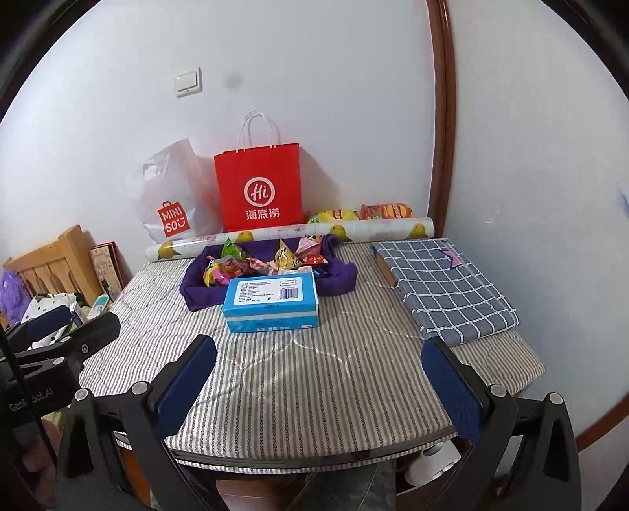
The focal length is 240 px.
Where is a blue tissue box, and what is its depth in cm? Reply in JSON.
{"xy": [276, 302], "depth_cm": 37.4}
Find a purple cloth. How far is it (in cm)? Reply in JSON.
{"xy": [199, 297], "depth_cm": 43.9}
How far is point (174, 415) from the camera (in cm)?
6.3
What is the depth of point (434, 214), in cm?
79.2
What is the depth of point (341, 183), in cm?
74.2
